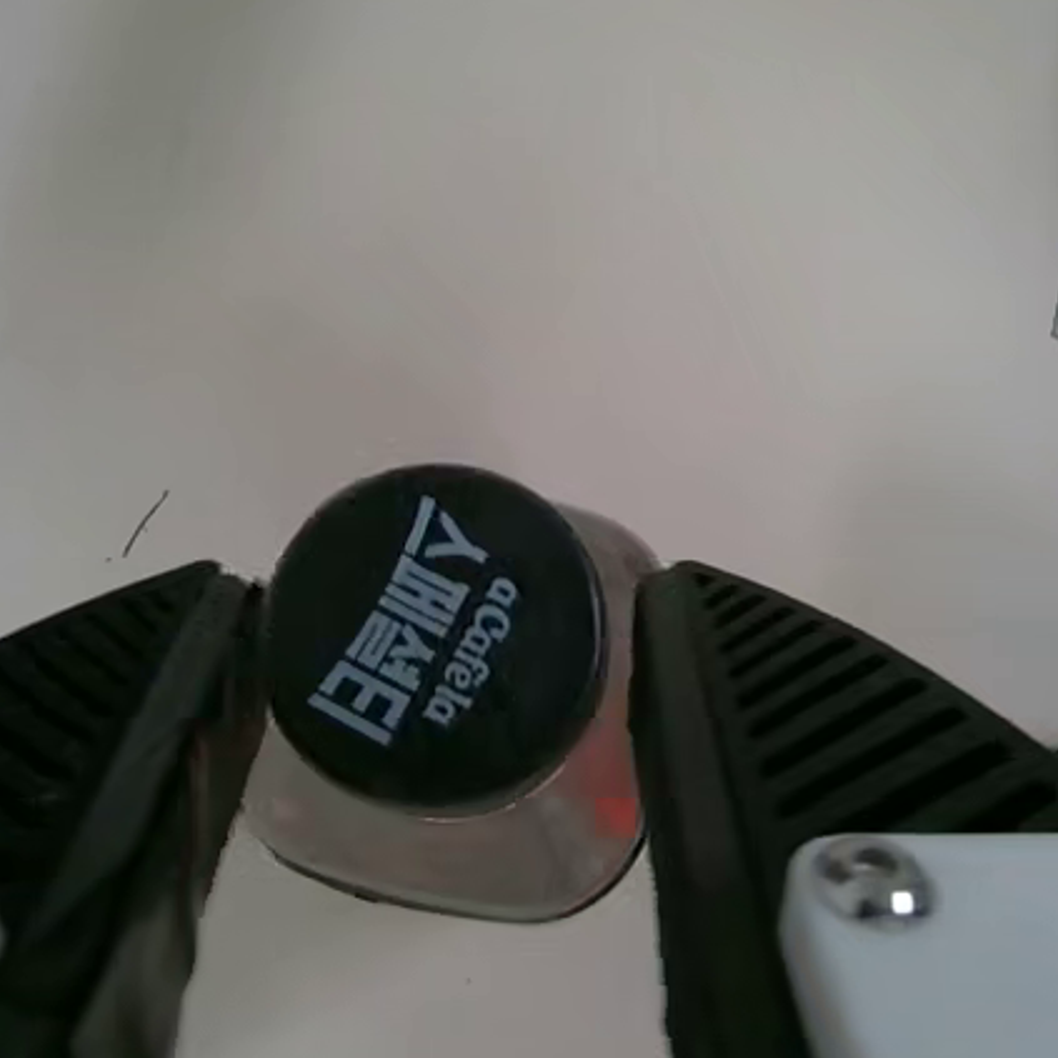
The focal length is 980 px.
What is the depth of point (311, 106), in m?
0.325
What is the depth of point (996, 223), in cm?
31.1
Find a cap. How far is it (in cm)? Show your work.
Position in the image: (433, 606)
Endpoints: (435, 466), (435, 809)
Size in pixels = 809 - 466 = 343 px
True size ≈ 3.8 cm
Depth = focal length * true size / size in pixels = 980 * 3.8 / 343 = 10.9 cm
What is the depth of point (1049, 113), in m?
0.323
